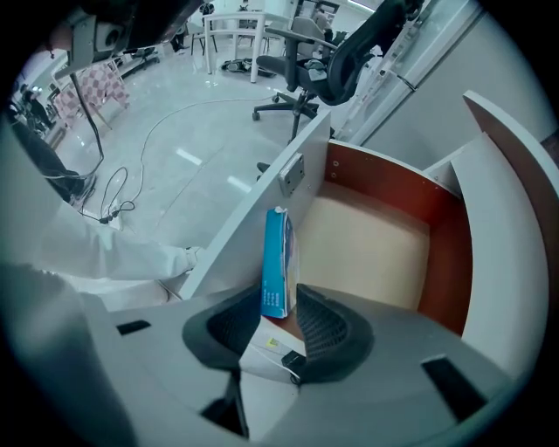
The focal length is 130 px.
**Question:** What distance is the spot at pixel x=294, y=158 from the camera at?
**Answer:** 5.1 inches.

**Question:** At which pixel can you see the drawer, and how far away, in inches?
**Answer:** x=376, y=240, 8.3 inches

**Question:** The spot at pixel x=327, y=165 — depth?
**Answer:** 9.8 inches.

